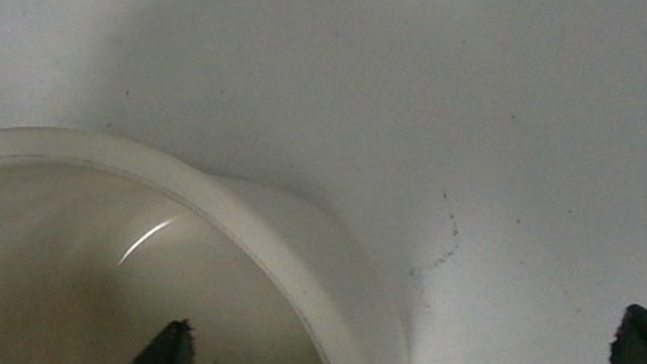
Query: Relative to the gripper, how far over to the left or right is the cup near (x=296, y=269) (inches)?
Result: That's 0.4 in to the left.
